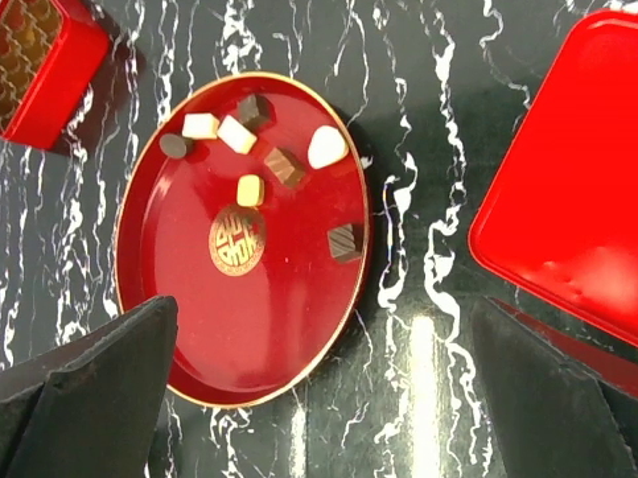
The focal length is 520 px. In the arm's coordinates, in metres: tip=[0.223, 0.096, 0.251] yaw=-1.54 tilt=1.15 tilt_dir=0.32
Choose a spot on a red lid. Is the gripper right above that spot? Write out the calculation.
Red lid: at (610, 214)
Going straight down, the gripper lands at: (519, 324)
Offset right in the picture ~ 0.062 m
Offset up in the picture ~ 0.066 m
Picture right, in the arm's axes = (cos(yaw), sin(yaw)) = (cos(-1.54), sin(-1.54)) = (0.031, -1.000)
Picture up, in the arm's axes = (-sin(yaw), cos(yaw)) = (1.000, 0.031)
Move = offset right * picture right + offset up * picture up = 0.062 * (0.031, -1.000) + 0.066 * (1.000, 0.031) = (0.068, -0.060) m
New position = tip + move = (0.223, 0.096) + (0.068, -0.060) = (0.291, 0.036) m
Distance to move = sqrt(0.068**2 + (-0.060)**2) = 0.091 m
Lined up (within 0.02 m)? 0.091 >= 0.02, so no
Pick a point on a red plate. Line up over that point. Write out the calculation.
Red plate: at (262, 313)
Going straight down, the gripper lands at: (519, 324)
Offset right in the picture ~ -0.219 m
Offset up in the picture ~ 0.015 m
Picture right, in the arm's axes = (cos(yaw), sin(yaw)) = (cos(-1.54), sin(-1.54)) = (0.031, -1.000)
Picture up, in the arm's axes = (-sin(yaw), cos(yaw)) = (1.000, 0.031)
Move = offset right * picture right + offset up * picture up = -0.219 * (0.031, -1.000) + 0.015 * (1.000, 0.031) = (0.008, 0.219) m
New position = tip + move = (0.223, 0.096) + (0.008, 0.219) = (0.231, 0.315) m
Distance to move = sqrt(0.008**2 + 0.219**2) = 0.219 m
Lined up already (within 0.02 m)? 0.219 >= 0.02, so no
